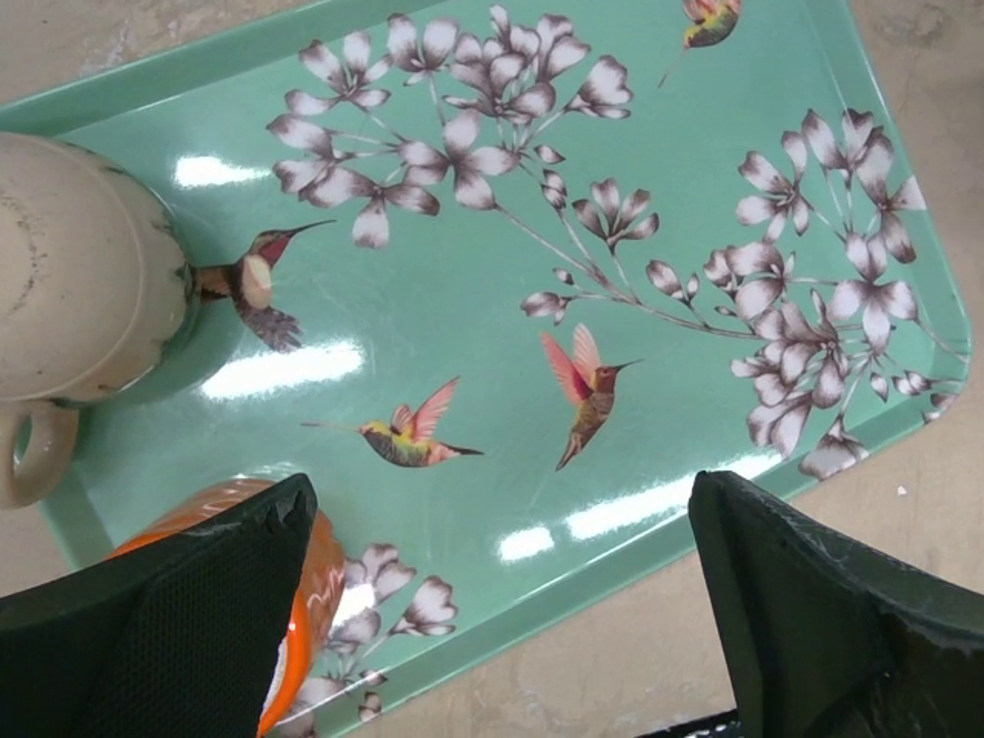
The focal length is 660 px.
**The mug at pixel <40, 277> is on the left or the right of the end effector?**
Left.

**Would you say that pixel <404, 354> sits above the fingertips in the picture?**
Yes.

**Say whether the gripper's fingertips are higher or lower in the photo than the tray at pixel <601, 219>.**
Lower.

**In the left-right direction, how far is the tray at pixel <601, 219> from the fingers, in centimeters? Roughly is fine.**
Right: 3 cm.

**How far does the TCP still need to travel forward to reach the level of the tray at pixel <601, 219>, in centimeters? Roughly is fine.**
20 cm.

